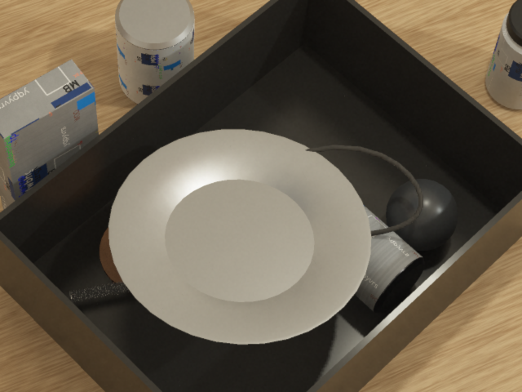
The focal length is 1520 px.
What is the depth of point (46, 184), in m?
1.308
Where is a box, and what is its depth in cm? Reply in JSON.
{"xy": [44, 127], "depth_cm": 128.6}
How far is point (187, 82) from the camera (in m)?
1.384
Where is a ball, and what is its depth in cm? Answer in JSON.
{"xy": [431, 217], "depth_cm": 137.1}
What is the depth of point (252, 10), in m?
1.551
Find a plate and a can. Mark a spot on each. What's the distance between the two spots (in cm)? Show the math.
Plate: pixel (240, 236), depth: about 132.3 cm
Can: pixel (152, 43), depth: about 139.3 cm
Offset in the image plane: about 19.3 cm
Depth offset = 139.3 - 132.3 = 7.0 cm
Straight-line distance = sqrt(offset in the image plane^2 + depth offset^2) = sqrt(19.3^2 + 7.0^2) = 20.5 cm
